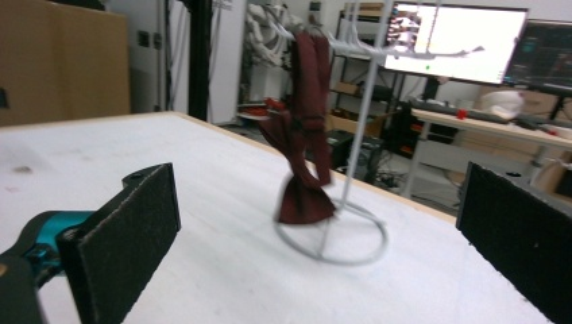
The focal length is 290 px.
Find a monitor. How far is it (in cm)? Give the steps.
Location: (538, 70)
Edge pixels: (538, 20), (538, 89)
Size in pixels = 89 - 20 = 69 px
True size ≈ 31.7 cm
Depth = focal length · true size / size in pixels = 290 · 31.7 / 69 = 133.2 cm
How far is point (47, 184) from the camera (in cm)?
35.5
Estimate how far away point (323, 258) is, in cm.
29.4
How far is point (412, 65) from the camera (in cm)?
159.6
